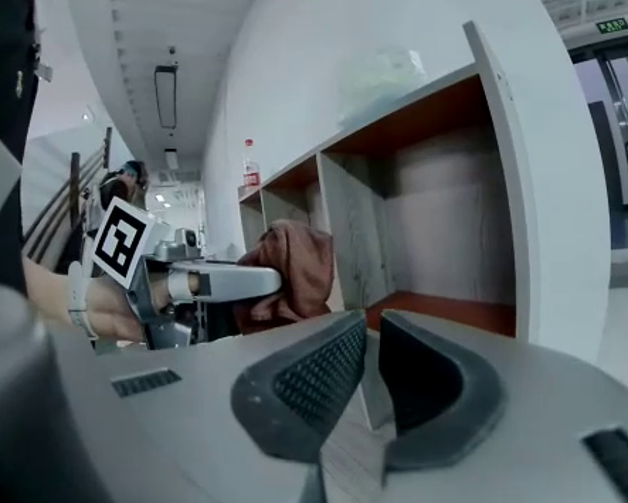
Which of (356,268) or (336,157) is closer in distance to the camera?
(336,157)

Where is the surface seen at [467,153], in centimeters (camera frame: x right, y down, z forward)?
(21.3, -13.4, 22.9)

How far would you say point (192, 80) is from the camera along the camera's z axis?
214.5cm

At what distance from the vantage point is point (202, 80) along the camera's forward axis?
2168 millimetres

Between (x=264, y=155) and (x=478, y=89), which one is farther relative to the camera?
(x=264, y=155)

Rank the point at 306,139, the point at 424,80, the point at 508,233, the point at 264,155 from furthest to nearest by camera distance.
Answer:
the point at 264,155 → the point at 306,139 → the point at 508,233 → the point at 424,80

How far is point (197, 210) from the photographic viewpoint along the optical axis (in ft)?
13.519

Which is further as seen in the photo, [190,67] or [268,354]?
[190,67]

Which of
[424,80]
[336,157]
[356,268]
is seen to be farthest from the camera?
[356,268]

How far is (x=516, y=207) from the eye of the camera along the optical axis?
0.372ft

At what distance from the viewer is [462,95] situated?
13.9 cm

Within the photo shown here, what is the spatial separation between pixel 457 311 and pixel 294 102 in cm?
74.1

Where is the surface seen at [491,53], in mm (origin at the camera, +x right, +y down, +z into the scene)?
(164, -191, 104)

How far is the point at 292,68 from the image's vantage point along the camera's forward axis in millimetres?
601

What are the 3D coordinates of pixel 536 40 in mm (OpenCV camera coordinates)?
(266, -260, 88)

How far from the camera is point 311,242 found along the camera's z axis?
225 mm

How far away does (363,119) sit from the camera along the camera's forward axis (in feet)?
0.739

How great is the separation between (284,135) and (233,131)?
0.979m

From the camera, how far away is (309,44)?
495 millimetres

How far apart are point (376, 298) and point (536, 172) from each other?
0.332 m

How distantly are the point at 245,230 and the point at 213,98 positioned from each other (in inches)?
111.92

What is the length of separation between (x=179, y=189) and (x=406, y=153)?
4705mm

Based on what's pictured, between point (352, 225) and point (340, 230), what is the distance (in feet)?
0.082
